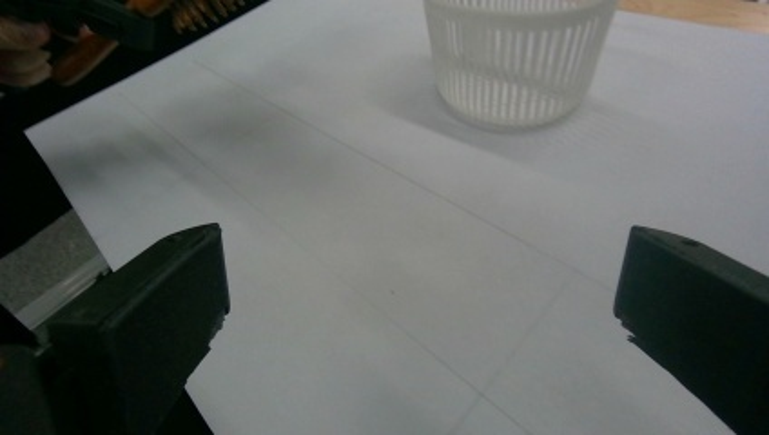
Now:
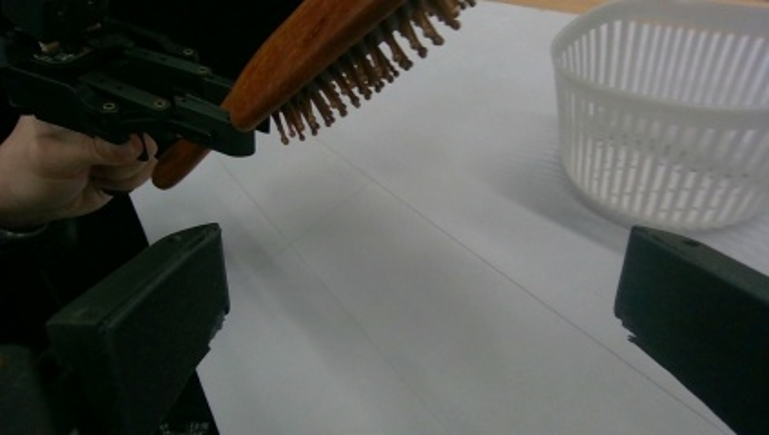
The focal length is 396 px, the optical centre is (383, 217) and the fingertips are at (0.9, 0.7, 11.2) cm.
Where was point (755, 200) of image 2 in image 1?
[568, 97]
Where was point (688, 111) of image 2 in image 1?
[526, 19]
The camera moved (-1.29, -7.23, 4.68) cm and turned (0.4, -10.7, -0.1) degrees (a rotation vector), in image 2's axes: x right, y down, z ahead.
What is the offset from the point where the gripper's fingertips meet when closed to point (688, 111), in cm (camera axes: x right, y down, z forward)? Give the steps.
Same point in image 1: (526, 19)
Lens distortion: small
With the camera's turn undone = (526, 19) rotated by (-0.4, 10.7, 0.1) degrees = (616, 5)
Shift in y = 5 − 111 = -106 px
Pixels from centre = 5 − 217 = -212 px
Depth = (focal length × move down − pixels from centre × move ahead) ÷ shift = (396 × (-7.23) − (-212) × 4.68) ÷ (-106) = (-2863.08 − (-992.16)) ÷ (-106) = -1870.92 ÷ (-106) = 17.7 cm
Right of the camera ≈ 13.8 cm
Down from the camera ≈ -4.8 cm
Offset = (right, down, depth) − fingertips = (13.8, -4.8, 17.7) − (0.9, 0.7, 11.2) = (12.9, -5.5, 6.5) cm
Would closing now pinch that exact spot? no
